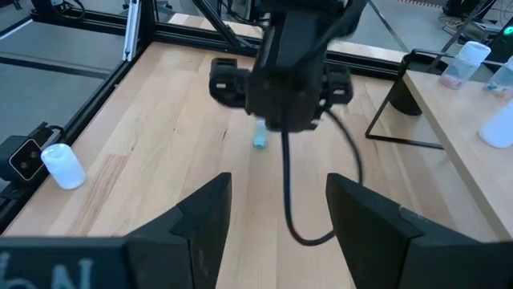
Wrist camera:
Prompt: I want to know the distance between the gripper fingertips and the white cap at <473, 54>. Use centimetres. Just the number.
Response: 41.8

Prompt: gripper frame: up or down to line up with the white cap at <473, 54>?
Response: up

